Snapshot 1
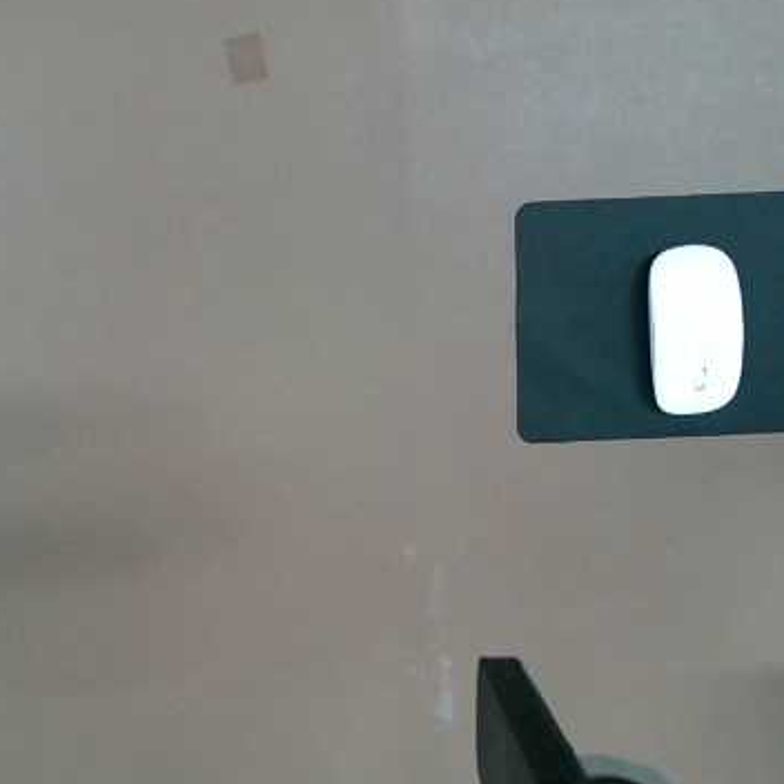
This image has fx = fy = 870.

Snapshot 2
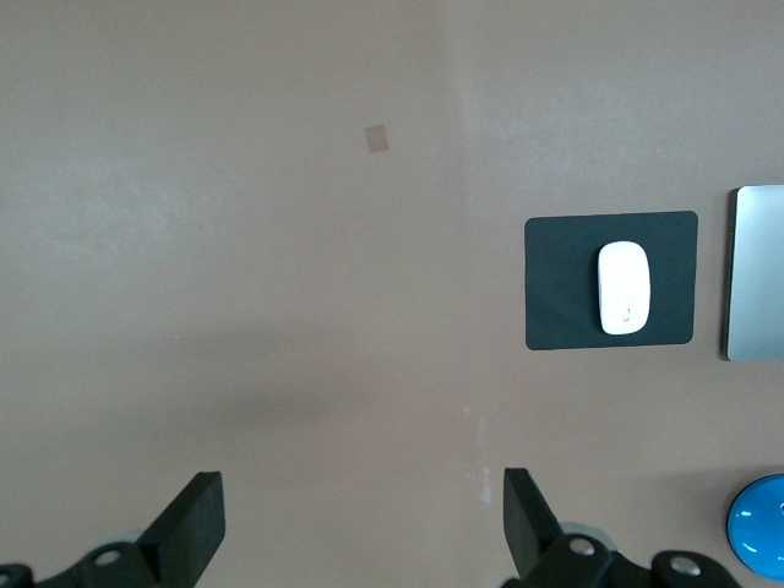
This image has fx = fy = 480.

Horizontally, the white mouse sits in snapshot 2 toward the right.
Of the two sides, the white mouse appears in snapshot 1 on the right.
